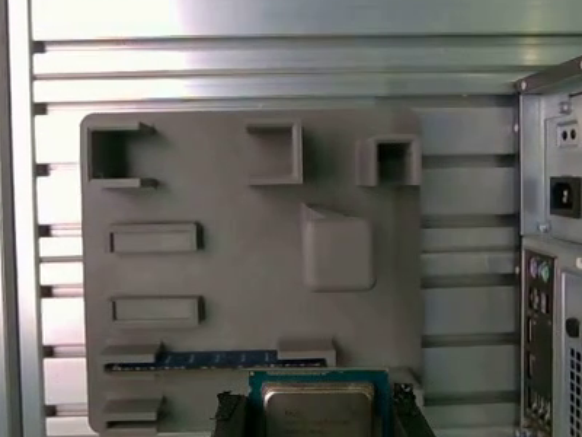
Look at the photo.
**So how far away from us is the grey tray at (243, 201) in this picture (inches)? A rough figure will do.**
15 in

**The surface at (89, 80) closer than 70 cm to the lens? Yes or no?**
yes

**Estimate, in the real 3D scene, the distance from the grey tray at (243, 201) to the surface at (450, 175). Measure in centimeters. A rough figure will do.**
14 cm

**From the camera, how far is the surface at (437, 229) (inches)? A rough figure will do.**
15 in

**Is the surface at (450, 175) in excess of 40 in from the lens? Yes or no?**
no

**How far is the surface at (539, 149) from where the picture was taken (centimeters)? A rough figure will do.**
37 cm

